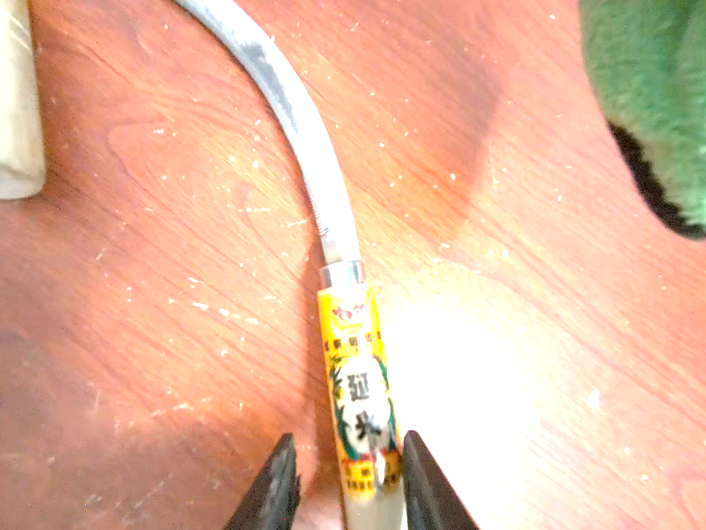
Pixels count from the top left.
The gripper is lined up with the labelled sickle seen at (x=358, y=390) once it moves 0.1 in to the right and 0.7 in up.
